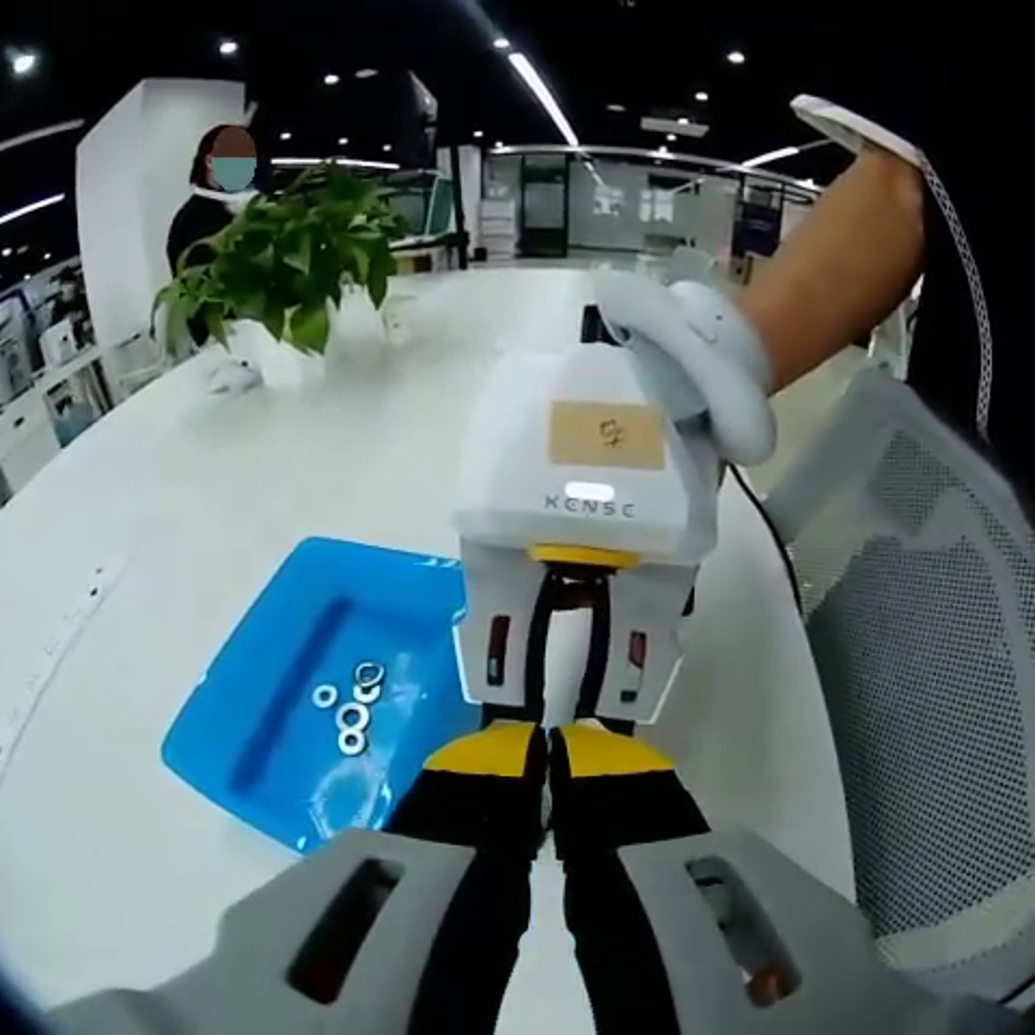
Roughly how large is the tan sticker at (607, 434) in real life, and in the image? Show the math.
True size ≈ 2.5 cm
Edges: (548, 431), (662, 437)
Size in the image = √((662 − 548)² + (437 − 431)²) = 114 px
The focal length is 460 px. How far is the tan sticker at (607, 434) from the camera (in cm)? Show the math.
Depth = focal length × true size / size in the image = 460 × 2.5 / 114 = 10.1 cm
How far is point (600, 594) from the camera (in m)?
0.164
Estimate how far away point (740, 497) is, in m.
0.382
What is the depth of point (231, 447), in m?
0.461
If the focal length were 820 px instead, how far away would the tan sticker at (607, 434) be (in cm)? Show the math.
Depth = focal length × true size / size in the image = 820 × 2.5 / 114 = 18.0 cm
